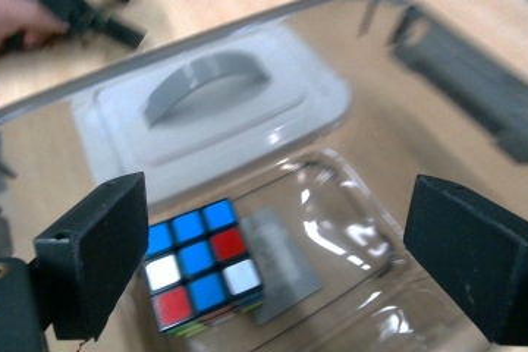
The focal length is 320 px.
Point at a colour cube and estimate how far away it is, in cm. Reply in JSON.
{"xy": [204, 283], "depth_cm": 16.4}
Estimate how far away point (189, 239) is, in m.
0.18
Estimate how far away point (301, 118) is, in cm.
29.4
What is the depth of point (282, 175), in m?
0.27
